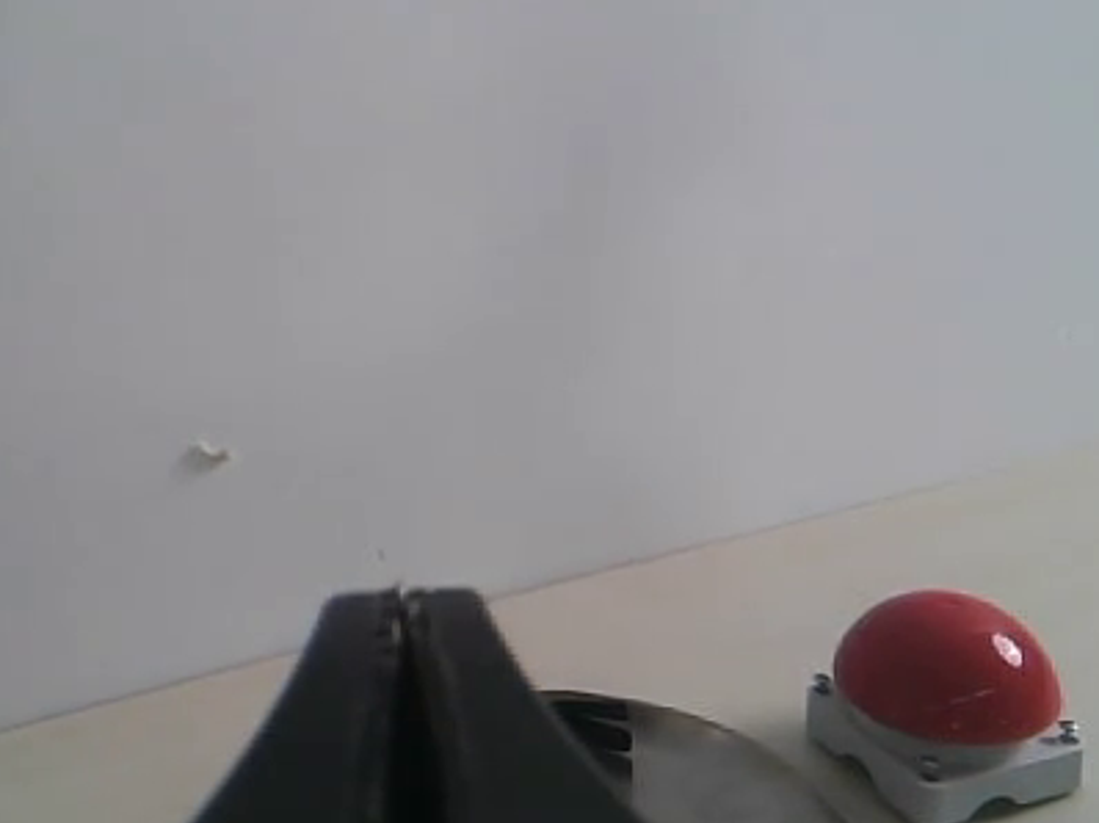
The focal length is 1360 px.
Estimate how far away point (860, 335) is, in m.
0.79
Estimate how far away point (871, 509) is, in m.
0.82
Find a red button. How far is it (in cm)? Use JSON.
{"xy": [942, 666], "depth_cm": 56.1}
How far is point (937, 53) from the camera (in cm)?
74.9
